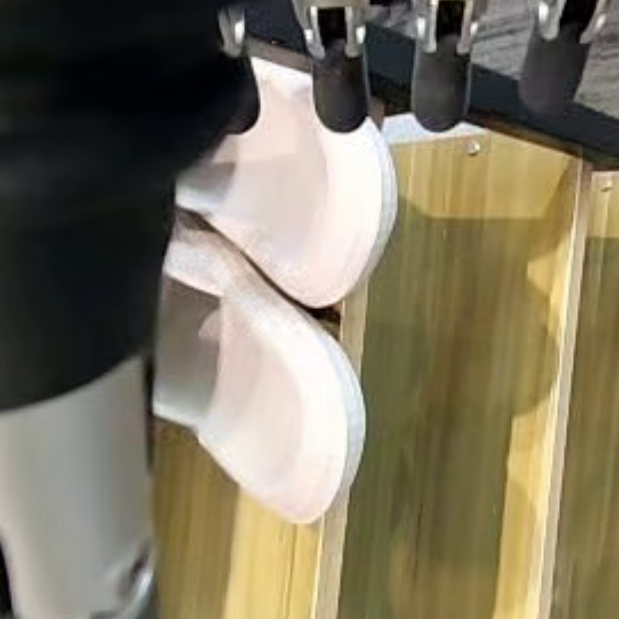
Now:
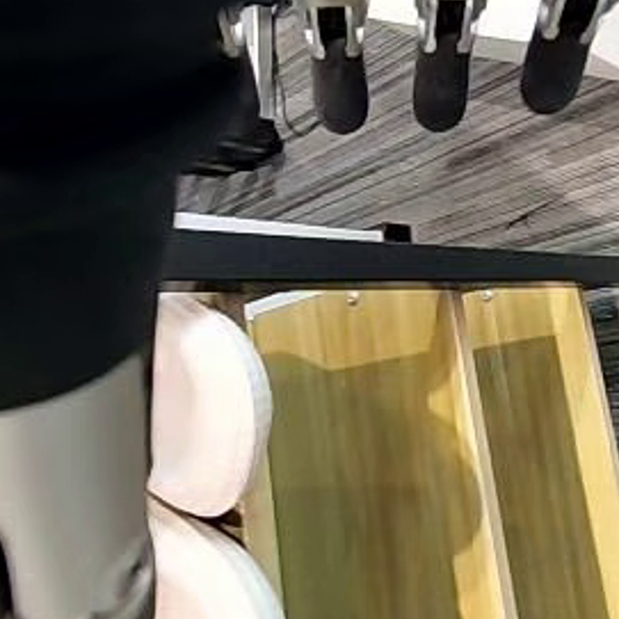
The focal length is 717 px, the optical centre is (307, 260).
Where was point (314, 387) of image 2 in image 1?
[412, 229]
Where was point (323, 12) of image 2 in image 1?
on the gripper
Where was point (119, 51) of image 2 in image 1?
on the gripper
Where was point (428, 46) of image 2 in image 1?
on the gripper
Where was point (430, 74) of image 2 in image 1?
on the gripper
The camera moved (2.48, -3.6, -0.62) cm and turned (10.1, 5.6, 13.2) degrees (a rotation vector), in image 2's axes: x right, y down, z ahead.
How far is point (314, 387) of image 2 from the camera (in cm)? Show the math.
Same point in image 1: (412, 229)
Lens distortion: small
Without the rotation = (412, 229) rotated by (-10.1, -5.6, -13.2) degrees = (347, 340)
Shift in y = 340 - 387 = -47 px
Pixels from centre = 340 - 260 = 80 px
Depth = (focal length · move down - pixels from centre · move ahead) / shift = (717 · (-3.6) - 80 · (-0.62)) / (-47) = (-2581.2 - (-49.6)) / (-47) = -2531.6 / (-47) = 53.9 cm
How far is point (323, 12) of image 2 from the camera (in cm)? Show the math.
Same point in image 1: it moves with the camera, so can't triangulate
Depth ≈ 15.9 cm
